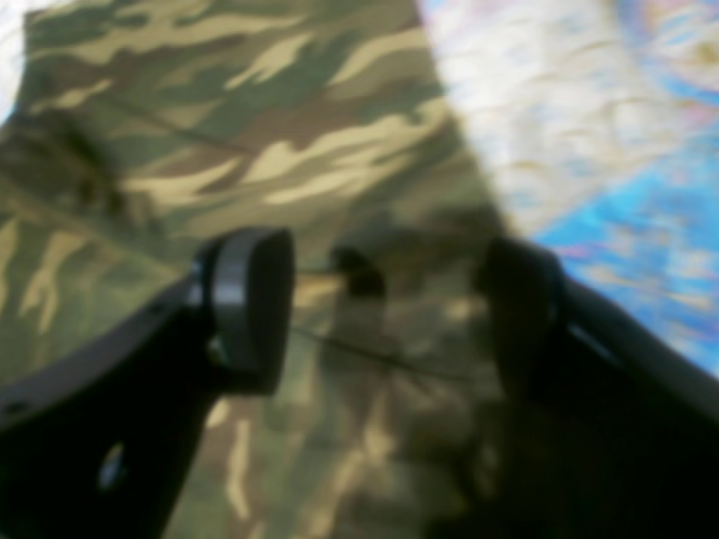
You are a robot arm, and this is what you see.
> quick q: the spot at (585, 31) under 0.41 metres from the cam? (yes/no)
yes
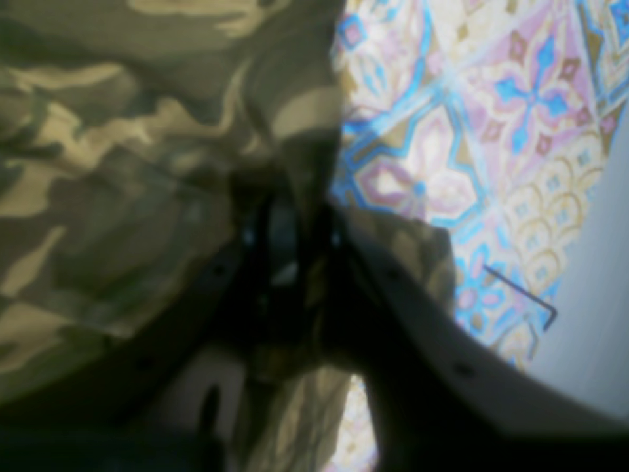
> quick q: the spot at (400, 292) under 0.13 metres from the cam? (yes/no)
yes
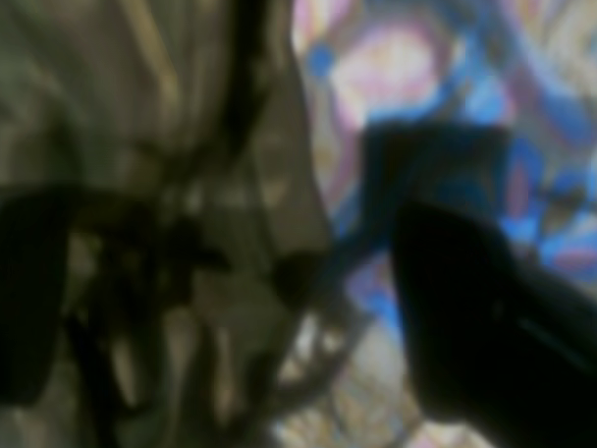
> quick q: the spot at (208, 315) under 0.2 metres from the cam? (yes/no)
yes
